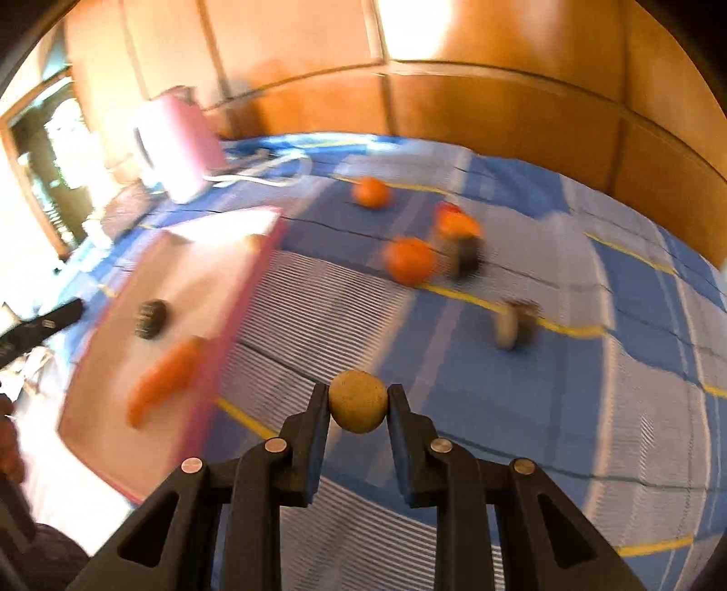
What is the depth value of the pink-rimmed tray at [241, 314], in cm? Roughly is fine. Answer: 21
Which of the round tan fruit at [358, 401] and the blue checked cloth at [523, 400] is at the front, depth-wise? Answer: round tan fruit
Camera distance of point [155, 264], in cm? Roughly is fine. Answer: 29
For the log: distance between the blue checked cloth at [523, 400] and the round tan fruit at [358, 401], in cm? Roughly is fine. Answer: 12
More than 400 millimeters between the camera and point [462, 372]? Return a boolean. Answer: false
